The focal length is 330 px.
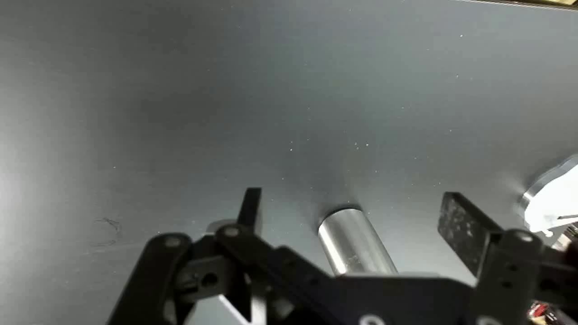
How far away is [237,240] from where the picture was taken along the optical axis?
11.1 centimetres

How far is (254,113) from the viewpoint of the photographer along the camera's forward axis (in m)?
0.441

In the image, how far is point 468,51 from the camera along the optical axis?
466 millimetres

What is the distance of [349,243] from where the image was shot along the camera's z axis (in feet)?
1.723

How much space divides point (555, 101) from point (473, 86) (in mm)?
182

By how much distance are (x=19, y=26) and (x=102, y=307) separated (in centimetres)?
46.6

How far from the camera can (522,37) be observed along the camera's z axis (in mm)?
475

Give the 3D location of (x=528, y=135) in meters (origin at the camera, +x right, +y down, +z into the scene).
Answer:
(0.426, -0.052, 0.594)

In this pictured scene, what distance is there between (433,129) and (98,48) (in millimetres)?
475

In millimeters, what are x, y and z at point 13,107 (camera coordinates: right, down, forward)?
(-307, -63, 368)

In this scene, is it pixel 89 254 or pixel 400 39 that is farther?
pixel 89 254

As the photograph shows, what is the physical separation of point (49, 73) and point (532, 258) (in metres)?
0.439

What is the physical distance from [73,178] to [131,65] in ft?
0.579

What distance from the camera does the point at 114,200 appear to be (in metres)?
0.465

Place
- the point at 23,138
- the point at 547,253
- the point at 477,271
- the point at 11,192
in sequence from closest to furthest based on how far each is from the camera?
the point at 547,253
the point at 477,271
the point at 23,138
the point at 11,192

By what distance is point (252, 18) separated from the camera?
37.5cm

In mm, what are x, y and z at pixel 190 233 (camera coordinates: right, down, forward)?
(-161, 112, 534)

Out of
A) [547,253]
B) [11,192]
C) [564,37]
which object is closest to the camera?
[547,253]

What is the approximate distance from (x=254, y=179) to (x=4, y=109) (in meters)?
0.306

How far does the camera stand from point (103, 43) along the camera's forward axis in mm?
354

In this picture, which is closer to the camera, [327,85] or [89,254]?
[327,85]

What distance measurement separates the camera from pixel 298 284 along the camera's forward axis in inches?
3.27
